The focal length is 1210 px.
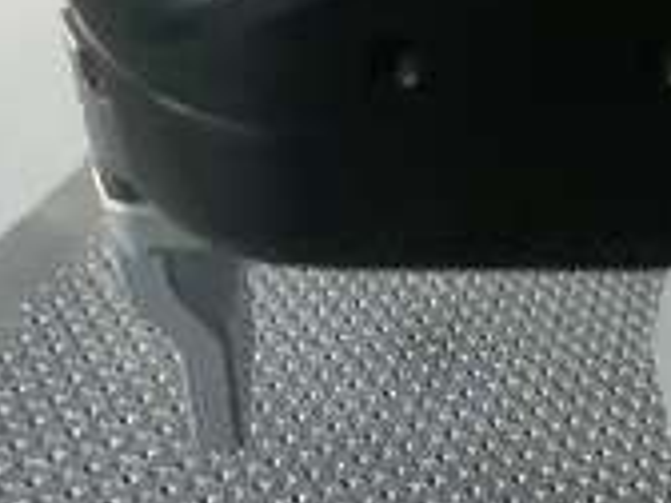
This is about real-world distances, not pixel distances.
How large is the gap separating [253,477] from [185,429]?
0.05 m

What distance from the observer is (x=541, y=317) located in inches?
29.35

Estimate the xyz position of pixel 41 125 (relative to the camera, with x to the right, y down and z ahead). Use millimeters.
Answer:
(-399, -169, 1689)

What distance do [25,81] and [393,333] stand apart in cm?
108.1

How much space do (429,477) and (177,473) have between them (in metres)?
0.13

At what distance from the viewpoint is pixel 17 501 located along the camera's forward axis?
22.08 inches

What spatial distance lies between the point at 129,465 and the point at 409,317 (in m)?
0.21

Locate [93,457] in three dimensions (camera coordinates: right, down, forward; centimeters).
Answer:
(-11.9, 10.1, 59.2)

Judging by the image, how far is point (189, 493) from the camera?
22.79 inches

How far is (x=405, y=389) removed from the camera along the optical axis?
668 mm

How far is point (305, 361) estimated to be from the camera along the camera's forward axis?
0.68m

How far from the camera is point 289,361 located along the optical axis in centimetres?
67.8

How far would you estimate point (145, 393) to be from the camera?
25.14 inches

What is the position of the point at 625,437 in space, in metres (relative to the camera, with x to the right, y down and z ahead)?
(0.158, 0.101, 0.653)

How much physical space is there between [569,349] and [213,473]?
9.57 inches

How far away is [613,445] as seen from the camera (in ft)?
2.12

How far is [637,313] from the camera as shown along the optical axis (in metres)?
0.76

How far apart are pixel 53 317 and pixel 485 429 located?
0.25 metres
